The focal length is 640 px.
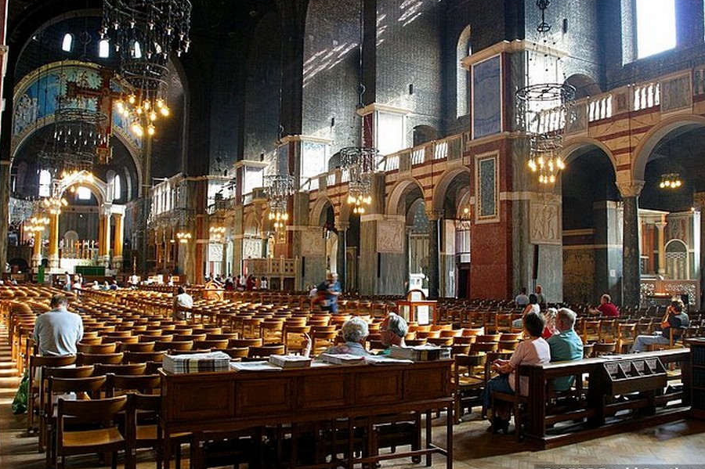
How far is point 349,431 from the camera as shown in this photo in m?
4.86

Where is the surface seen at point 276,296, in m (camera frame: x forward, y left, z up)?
(22.18, 2.62, -2.13)

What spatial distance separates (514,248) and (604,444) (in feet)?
43.6

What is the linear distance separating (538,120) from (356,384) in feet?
50.5

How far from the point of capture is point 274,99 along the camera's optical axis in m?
38.2

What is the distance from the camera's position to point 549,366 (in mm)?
5895

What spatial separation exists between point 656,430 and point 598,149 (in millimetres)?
15954

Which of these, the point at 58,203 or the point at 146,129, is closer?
the point at 146,129

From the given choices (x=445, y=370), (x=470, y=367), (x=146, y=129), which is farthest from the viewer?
(x=146, y=129)

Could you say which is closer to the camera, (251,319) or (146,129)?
(251,319)

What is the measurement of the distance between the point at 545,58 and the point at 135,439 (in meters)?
18.5

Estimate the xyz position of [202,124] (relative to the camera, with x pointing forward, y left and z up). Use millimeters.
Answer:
(40980, 9505, 7006)

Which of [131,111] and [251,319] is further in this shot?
[131,111]

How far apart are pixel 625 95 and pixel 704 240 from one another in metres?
6.28

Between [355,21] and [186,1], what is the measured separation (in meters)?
19.7

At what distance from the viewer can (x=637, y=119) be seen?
55.3 feet

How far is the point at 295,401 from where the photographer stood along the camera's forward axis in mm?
4696

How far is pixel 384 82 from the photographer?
27.1m

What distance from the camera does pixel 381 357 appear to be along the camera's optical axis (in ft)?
17.8

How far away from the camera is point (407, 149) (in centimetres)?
2489

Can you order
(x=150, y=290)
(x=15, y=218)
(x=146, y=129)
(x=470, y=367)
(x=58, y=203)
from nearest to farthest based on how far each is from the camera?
(x=470, y=367) < (x=146, y=129) < (x=150, y=290) < (x=58, y=203) < (x=15, y=218)

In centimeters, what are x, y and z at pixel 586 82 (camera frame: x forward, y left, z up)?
(2278, -837, 544)

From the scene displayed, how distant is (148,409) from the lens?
4.60m
